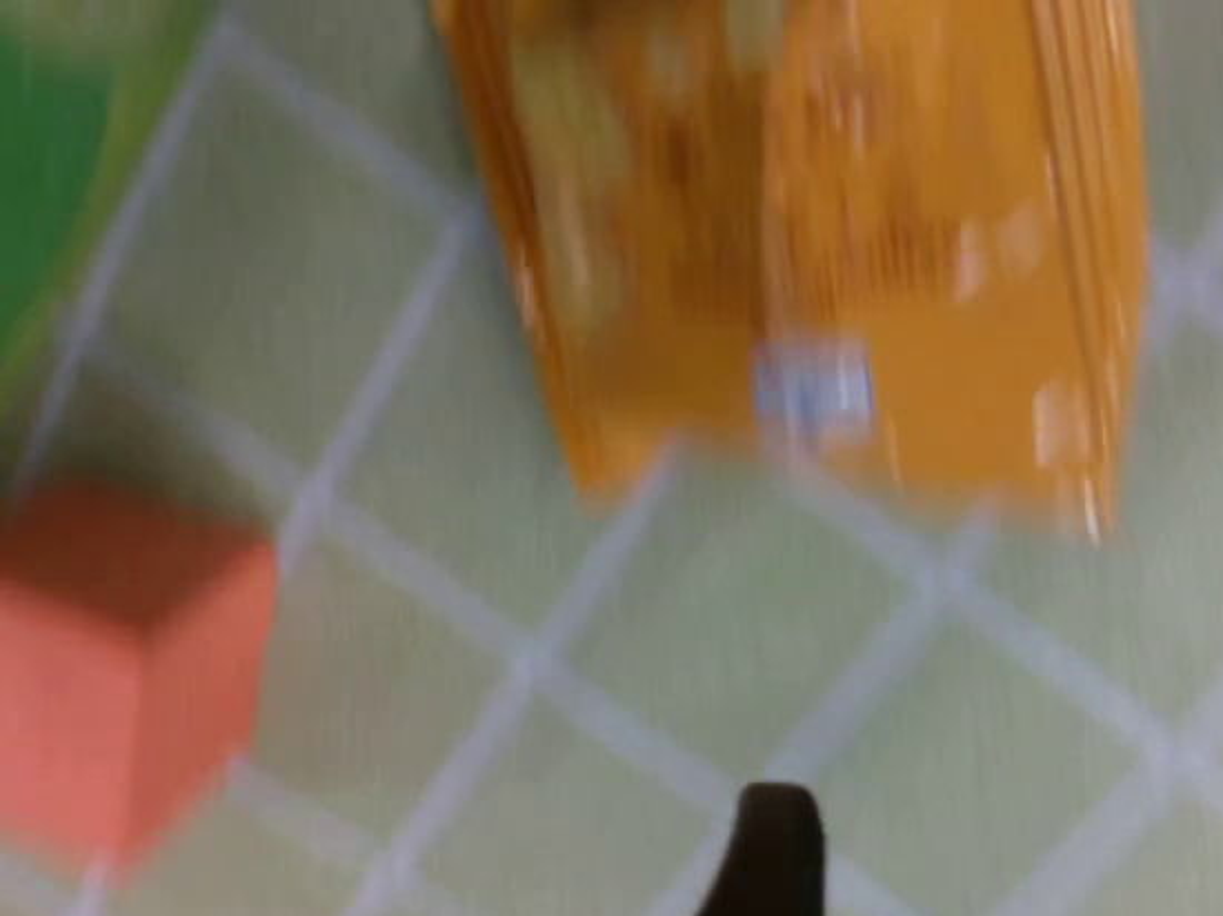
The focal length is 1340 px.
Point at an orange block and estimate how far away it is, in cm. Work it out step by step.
Pixel: (136, 601)
Edge pixels: (86, 864), (148, 503)
Apparent size = sqrt((148 - 86)**2 + (864 - 503)**2) = 366 px
Real size ~ 5.2 cm
Depth = focal length * real size / apparent size = 1340 * 5.2 / 366 = 19.0 cm
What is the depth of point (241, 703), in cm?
20.6
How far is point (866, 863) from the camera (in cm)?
20.1
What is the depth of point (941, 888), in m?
0.20
